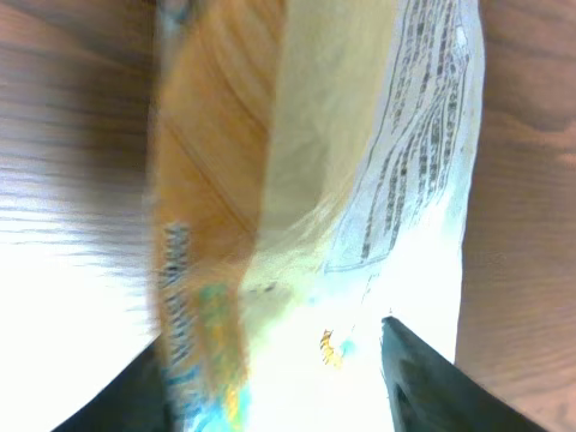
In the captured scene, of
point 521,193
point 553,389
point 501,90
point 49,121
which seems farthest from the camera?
point 553,389

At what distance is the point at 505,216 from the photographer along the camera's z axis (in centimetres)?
22.6

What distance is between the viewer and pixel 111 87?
0.402 ft

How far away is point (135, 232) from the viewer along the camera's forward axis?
13.6 centimetres

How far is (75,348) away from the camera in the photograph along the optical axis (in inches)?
5.34

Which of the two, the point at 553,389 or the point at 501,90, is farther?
the point at 553,389

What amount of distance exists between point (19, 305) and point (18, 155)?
0.162 feet

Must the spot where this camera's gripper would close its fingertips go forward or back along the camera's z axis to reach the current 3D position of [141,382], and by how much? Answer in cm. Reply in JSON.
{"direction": "back", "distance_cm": 2.6}

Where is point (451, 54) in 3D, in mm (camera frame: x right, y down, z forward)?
(73, -72, 175)

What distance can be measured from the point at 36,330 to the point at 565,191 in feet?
0.95

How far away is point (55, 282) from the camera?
12.8 cm

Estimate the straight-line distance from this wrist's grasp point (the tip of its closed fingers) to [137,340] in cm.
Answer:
7.4

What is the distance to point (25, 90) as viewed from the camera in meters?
0.11

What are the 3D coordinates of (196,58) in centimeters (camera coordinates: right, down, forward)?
(-3.1, -5.3, 12.9)

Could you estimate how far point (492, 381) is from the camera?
25.9 centimetres

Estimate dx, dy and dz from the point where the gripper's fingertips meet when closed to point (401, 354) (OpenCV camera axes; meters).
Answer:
(0.028, -0.005, -0.012)

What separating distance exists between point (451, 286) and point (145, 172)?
6.73 inches

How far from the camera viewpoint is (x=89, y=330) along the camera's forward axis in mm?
136

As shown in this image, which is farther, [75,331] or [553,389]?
[553,389]

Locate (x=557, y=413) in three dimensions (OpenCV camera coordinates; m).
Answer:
(0.209, 0.153, 0.309)

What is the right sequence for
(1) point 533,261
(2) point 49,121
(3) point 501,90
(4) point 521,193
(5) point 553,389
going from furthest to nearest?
(5) point 553,389, (1) point 533,261, (4) point 521,193, (3) point 501,90, (2) point 49,121

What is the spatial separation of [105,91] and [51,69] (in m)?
0.02

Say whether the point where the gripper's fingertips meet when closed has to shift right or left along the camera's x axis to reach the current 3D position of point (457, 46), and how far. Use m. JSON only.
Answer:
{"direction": "right", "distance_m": 0.080}

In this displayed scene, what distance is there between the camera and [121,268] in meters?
0.14

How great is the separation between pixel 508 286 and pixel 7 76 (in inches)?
10.54

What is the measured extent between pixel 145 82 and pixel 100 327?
0.288 ft

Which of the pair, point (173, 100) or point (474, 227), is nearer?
point (173, 100)
